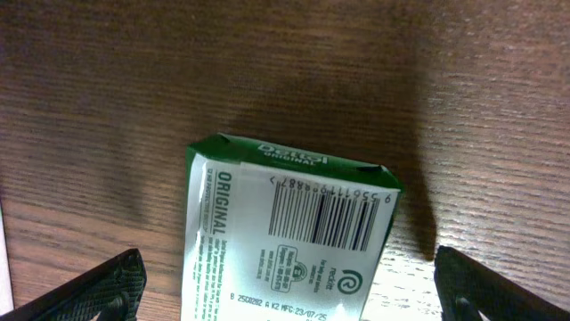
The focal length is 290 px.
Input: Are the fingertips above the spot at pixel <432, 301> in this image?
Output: Yes.
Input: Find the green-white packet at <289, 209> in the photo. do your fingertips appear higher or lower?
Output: Lower.
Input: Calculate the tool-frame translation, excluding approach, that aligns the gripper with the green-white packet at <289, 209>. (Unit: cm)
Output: Right by 0.2 centimetres, then up by 2.9 centimetres.
